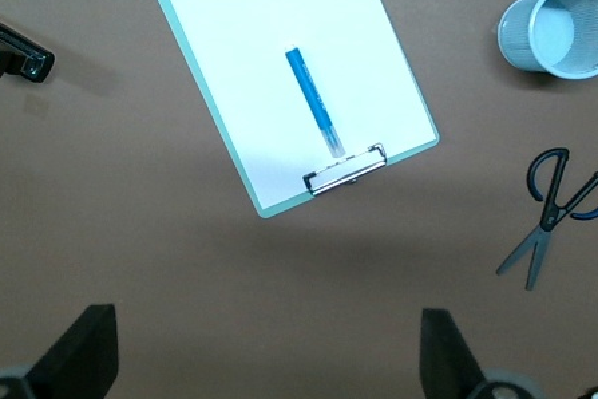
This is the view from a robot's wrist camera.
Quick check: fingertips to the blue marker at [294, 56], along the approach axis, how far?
The blue marker at [294, 56]: 41.1cm.
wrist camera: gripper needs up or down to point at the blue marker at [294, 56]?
The answer is up.
